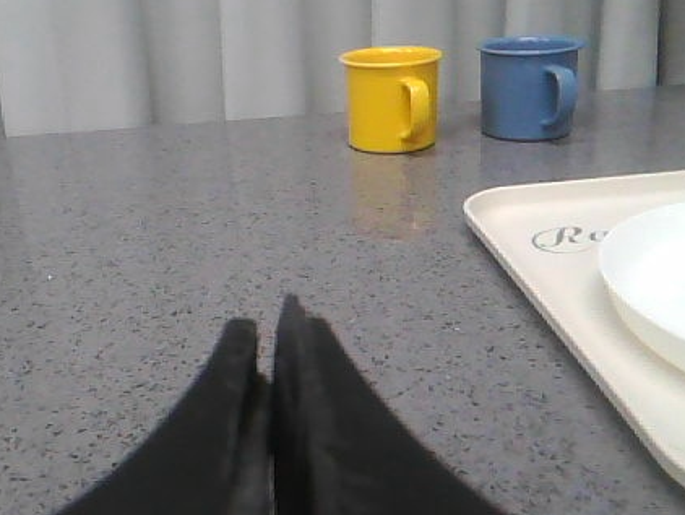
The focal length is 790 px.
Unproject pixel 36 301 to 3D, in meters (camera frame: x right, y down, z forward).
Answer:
(-0.148, 0.021, 0.380)

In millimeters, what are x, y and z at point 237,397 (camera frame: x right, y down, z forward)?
(-12, 16, 95)

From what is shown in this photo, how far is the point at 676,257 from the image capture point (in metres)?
0.387

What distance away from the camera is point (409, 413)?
0.941ft

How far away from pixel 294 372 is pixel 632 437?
0.656 feet

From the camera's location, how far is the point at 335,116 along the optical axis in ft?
2.333

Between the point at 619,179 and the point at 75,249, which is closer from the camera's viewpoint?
the point at 75,249

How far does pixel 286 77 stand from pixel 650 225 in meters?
0.399

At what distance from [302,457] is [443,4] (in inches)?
26.66

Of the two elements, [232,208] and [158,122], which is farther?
[158,122]

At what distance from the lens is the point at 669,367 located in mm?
307

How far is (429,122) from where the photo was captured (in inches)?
22.64

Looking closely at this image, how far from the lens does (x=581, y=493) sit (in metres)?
0.249

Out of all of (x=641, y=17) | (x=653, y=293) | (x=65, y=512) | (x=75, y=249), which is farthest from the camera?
(x=641, y=17)

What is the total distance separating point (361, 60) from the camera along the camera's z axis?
1.996ft

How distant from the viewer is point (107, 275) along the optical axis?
0.405 meters

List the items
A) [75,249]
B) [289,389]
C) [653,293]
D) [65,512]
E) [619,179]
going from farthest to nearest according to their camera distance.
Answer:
1. [619,179]
2. [75,249]
3. [653,293]
4. [289,389]
5. [65,512]

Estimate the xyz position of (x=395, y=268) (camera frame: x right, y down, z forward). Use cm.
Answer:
(2.6, 0.5, 39.9)

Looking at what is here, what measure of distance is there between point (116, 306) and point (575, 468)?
214 millimetres

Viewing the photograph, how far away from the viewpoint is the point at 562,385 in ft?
0.989

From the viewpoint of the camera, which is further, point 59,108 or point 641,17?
point 641,17

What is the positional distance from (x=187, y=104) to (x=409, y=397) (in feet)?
1.600

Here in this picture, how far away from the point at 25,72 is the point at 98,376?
1.472ft
